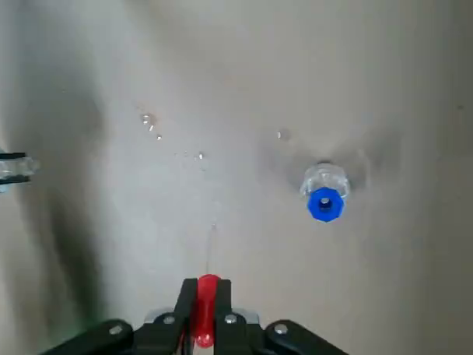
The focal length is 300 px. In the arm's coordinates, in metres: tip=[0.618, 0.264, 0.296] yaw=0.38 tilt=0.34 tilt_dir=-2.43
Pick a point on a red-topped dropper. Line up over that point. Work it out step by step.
Red-topped dropper: pixel (204, 309)
Going straight down, the gripper lands at: (286, 182)
Gap right in the picture ≈ 0.005 m, ignoring height (the point only appears left of the landing spot because of the viewpoint)
Gap up in the picture ≈ 0.004 m
Picture right, in the arm's axes = (cos(yaw), sin(yaw)) = (cos(0.38), sin(0.38)) = (0.929, 0.371)
Picture up, in the arm's axes = (-sin(yaw), cos(yaw)) = (-0.371, 0.929)
Move = gap right · picture right + gap up · picture up = 0.005 · (0.929, 0.371) + 0.004 · (-0.371, 0.929) = (0.003, 0.006) m
New position = tip + move = (0.618, 0.264) + (0.003, 0.006) = (0.621, 0.270) m
Length of the move = √(0.003² + 0.006²) = 0.007 m
Already lined up (within 0.02 m)? 0.007 < 0.02, so yes
